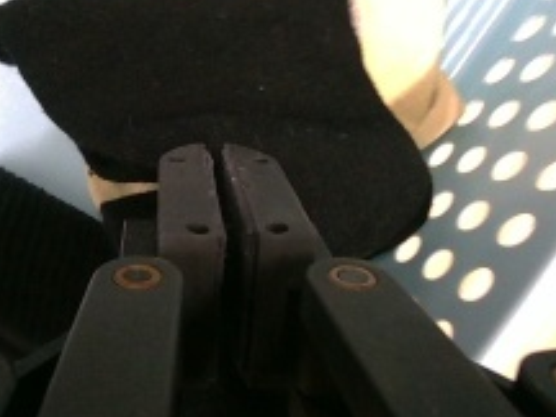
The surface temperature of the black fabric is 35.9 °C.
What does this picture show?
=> It shows a close-up view of a dark robot gripper over black and tan fabric items, with a blue-grey surface full of holes beside them.
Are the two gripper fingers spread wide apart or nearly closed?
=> The gripper fingers are nearly closed.
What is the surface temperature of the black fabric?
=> The black fabric's surface temperature is 35.9 °C.
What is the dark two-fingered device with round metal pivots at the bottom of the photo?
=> A robot gripper
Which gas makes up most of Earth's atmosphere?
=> Nitrogen
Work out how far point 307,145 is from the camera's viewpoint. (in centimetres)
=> The distance from the camera to point 307,145 comes out to 13.8 cm.
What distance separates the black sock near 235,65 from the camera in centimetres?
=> The picture puts the black sock near 235,65 at a depth of 13.6 cm.
